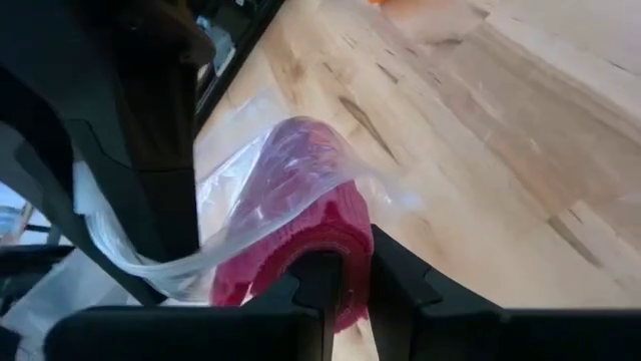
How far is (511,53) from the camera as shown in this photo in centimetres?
19.6

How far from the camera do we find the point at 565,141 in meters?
0.16

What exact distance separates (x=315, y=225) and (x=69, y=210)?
0.224ft

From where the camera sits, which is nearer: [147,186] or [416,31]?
[147,186]

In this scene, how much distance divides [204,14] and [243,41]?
0.200ft

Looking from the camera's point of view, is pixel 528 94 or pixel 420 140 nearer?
pixel 528 94

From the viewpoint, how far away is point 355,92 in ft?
0.96

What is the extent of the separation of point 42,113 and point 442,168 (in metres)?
0.20

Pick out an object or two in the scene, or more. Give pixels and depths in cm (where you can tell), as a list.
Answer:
- wrapper (270, 191)
- roll (311, 236): 9.0 cm

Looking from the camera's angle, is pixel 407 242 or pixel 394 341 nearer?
pixel 394 341

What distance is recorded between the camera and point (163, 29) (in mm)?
84

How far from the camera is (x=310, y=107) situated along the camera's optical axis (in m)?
0.34

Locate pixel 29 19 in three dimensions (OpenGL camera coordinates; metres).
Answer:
(-0.061, 0.034, -0.067)

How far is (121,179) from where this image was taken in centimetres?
8.4

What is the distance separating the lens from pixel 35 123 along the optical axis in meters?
0.09

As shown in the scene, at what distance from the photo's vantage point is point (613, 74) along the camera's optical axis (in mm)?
156

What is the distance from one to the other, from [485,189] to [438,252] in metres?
0.05

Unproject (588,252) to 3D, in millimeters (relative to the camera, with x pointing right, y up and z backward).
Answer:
(120, -31, -145)
